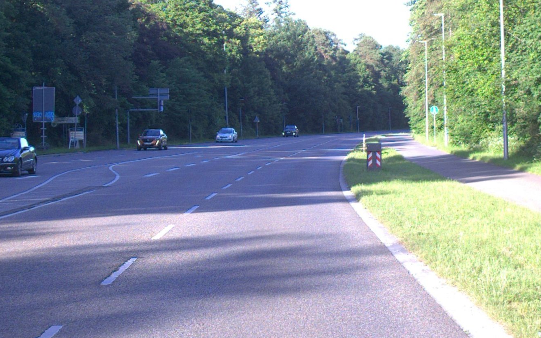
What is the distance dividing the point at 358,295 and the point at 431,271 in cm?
258

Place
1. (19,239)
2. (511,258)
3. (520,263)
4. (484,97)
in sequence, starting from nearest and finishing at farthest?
(520,263) → (511,258) → (19,239) → (484,97)

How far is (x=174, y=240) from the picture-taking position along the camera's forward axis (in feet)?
65.3

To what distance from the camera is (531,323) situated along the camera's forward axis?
11154mm

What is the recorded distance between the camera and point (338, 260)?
17.1 meters

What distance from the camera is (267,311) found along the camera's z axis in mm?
12223

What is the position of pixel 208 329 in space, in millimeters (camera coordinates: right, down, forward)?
(-489, 1260, 11060)

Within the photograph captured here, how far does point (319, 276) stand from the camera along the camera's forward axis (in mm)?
15290

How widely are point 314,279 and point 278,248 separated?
3789 millimetres

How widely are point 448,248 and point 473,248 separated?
13.0 inches

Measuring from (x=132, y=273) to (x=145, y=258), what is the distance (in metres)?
1.75

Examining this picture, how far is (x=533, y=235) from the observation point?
20.8m

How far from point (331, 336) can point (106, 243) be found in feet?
28.5

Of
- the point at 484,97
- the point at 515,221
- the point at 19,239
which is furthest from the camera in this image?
the point at 484,97

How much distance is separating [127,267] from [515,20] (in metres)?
40.5

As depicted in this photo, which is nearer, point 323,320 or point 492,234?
point 323,320

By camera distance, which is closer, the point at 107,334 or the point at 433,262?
the point at 107,334

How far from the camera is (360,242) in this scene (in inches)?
779

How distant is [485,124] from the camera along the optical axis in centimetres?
6904

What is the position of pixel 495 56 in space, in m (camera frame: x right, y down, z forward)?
(8.89, -4.43, 55.21)

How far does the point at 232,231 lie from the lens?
2176cm

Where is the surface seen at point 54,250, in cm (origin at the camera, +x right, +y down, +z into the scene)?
(-282, 105, 1823)

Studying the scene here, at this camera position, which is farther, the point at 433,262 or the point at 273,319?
the point at 433,262
